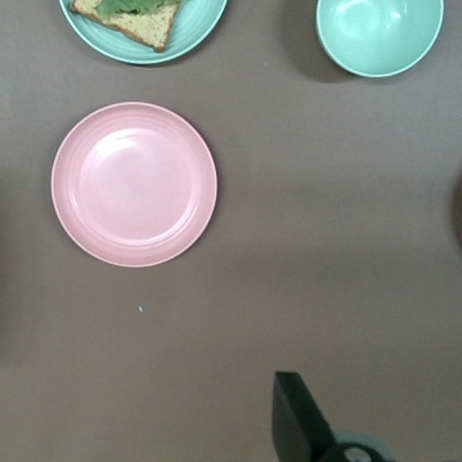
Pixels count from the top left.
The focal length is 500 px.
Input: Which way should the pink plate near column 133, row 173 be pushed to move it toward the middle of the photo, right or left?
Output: right
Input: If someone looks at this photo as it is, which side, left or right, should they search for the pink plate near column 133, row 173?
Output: left
